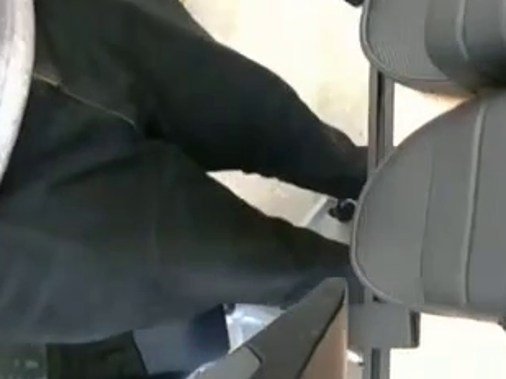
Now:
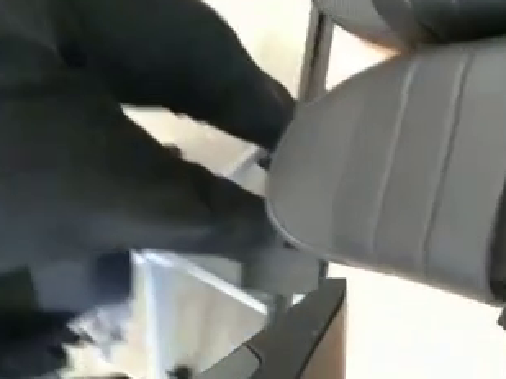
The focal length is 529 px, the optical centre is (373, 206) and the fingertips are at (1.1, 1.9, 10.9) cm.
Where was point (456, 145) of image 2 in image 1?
out of view
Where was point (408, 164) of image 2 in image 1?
[489, 207]
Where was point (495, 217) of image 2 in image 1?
out of view
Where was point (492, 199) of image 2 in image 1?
out of view
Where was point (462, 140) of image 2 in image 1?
out of view
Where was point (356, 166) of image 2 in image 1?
[437, 214]
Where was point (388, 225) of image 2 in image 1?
[477, 269]
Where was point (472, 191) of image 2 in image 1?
out of view
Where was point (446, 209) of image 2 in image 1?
out of view
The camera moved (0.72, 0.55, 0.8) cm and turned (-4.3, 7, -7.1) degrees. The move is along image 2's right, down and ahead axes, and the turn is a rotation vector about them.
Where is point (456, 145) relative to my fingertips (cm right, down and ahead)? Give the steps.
Match in image 1: out of view, so can't triangulate
Estimated depth ≈ 19.7 cm
Right of the camera = (x - centre x) * depth / focal length = (456 - 373) * 19.7 / 529 = 3.1 cm
Down from the camera = (y - centre y) * depth / focal length = (145 - 206) * 19.7 / 529 = -2.3 cm
From the fingertips = (right, down, depth) - fingertips = (3.1, -2.3, 19.7) - (1.1, 1.9, 10.9) = (2.0, -4.2, 8.8) cm
Would closing now pinch that exact spot? no
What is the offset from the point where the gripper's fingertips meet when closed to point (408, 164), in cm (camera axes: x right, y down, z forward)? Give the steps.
Match in image 1: (489, 207)
Lens distortion: small
Without the rotation = (489, 207) rotated by (4.3, -7, 7.1) degrees = (424, 178)
Shift in x = 424 - 408 = 16 px
Pixels from centre = 424 - 373 = 51 px
Depth = (focal length * move right - pixels from centre * move ahead) / shift = (529 * 0.72 - 51 * 0.8) / 16 = (380.88 - 40.8) / 16 = 340.08 / 16 = 21.3 cm
Right of the camera = (x - centre x) * depth / focal length = (408 - 373) * 21.3 / 529 = 1.4 cm
Down from the camera = (y - centre y) * depth / focal length = (164 - 206) * 21.3 / 529 = -1.7 cm
From the fingertips = (right, down, depth) - fingertips = (1.4, -1.7, 21.3) - (1.1, 1.9, 10.9) = (0.3, -3.6, 10.4) cm
Would closing now pinch that exact spot? no
